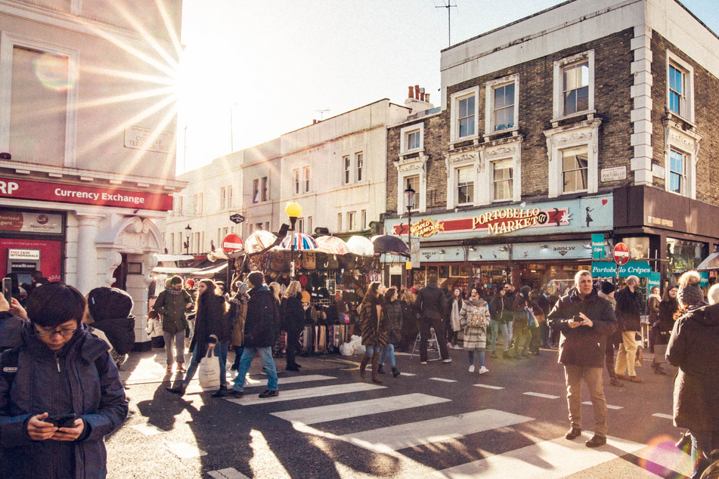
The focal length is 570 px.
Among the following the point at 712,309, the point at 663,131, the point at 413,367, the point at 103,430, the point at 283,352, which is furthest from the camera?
the point at 663,131

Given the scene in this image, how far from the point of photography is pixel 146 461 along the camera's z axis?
5.92m

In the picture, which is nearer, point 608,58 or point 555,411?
point 555,411

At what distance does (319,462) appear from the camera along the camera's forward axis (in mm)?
5679

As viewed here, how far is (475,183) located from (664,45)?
8896mm

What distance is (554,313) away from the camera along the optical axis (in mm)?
6877

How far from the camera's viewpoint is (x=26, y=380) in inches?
117

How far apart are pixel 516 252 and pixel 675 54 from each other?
383 inches

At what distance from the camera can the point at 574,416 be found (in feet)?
20.5

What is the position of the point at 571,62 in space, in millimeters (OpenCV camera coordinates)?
(8287, -6853, 21505)

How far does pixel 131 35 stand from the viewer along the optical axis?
1641 centimetres

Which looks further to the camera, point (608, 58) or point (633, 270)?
point (608, 58)

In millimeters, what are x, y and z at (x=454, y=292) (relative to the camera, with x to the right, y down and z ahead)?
(2959, 1613, 16930)

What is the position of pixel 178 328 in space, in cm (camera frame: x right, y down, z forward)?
(-322, 164, 1069)

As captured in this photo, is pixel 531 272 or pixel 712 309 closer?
pixel 712 309

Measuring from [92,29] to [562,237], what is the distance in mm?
16186

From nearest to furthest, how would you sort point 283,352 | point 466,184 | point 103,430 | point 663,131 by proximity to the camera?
point 103,430 < point 283,352 < point 663,131 < point 466,184

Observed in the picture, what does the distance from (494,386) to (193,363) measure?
515cm

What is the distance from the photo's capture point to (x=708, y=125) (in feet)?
74.3

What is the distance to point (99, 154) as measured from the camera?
51.3 feet

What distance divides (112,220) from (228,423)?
9520mm

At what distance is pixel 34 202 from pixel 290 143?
22284mm

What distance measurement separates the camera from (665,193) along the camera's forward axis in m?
19.5
